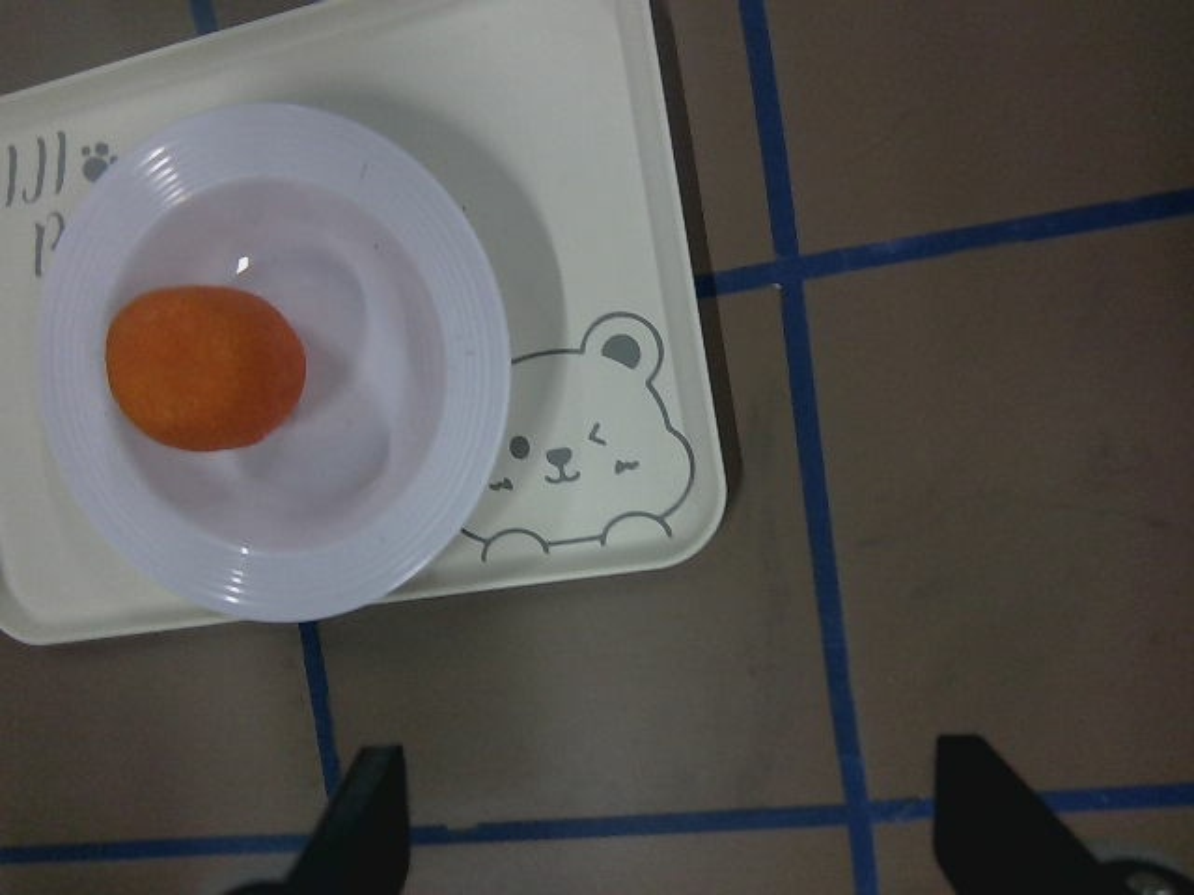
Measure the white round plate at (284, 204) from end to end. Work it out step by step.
Real span ≈ 22.5 cm
Opposite edges: (274, 105), (274, 619)
Span in pixels = 619 − 105 = 514 px
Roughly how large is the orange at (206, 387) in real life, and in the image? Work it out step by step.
Real span ≈ 6.6 cm
Opposite edges: (206, 286), (206, 450)
Span in pixels = 450 − 286 = 164 px
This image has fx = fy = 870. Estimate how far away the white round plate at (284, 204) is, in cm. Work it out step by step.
Distance = focal length × real span / span in pixels = 870 × 22.5 / 514 = 38.1 cm
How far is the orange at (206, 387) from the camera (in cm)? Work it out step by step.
Distance = focal length × real span / span in pixels = 870 × 6.6 / 164 = 35.0 cm
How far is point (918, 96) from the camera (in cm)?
34.6
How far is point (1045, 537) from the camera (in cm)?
35.3
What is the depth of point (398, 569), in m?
0.382
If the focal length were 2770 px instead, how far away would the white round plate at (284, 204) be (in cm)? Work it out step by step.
Distance = focal length × real span / span in pixels = 2770 × 22.5 / 514 = 121.3 cm
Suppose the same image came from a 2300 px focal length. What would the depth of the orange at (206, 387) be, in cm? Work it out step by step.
Distance = focal length × real span / span in pixels = 2300 × 6.6 / 164 = 92.6 cm
